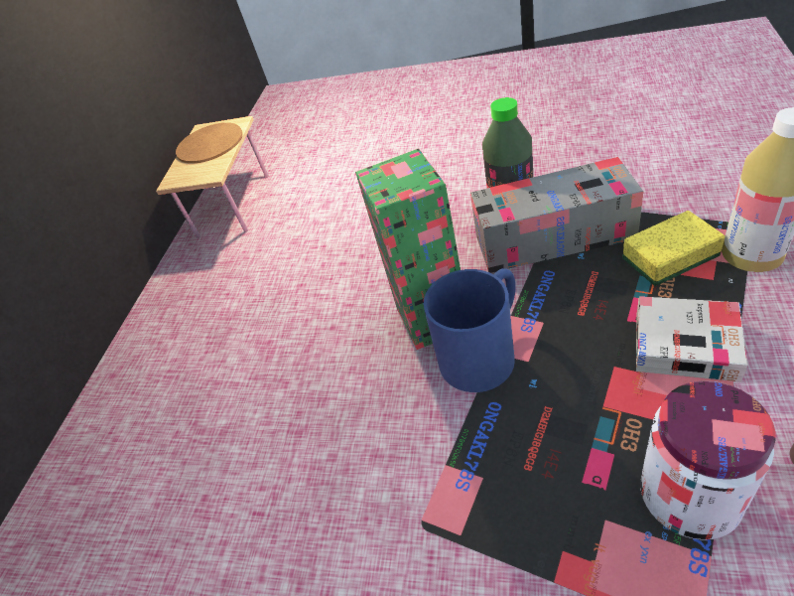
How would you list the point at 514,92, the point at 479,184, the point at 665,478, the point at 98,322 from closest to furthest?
1. the point at 665,478
2. the point at 98,322
3. the point at 479,184
4. the point at 514,92

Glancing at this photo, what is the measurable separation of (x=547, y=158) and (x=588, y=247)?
20.5 cm

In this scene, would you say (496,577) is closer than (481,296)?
Yes

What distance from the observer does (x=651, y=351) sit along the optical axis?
0.540 metres

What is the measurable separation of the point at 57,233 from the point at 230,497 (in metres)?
0.375

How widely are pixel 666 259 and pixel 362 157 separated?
0.508m

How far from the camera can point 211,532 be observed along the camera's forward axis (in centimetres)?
53.6

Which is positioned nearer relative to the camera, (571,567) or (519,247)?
(571,567)

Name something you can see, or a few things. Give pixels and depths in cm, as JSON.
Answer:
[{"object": "box", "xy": [557, 214], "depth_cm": 64.0}]

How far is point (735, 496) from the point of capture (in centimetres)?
38.7

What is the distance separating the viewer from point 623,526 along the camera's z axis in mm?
465

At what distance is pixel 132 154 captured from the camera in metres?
0.801

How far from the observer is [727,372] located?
20.64 inches

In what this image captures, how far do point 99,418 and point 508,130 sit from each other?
1.886 ft

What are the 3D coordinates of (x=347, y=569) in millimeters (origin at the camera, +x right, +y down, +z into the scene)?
(-42, 230, 487)

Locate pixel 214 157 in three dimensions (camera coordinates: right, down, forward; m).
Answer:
(-0.261, -0.201, 0.821)

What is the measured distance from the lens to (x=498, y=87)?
3.282 ft

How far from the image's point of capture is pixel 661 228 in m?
0.643
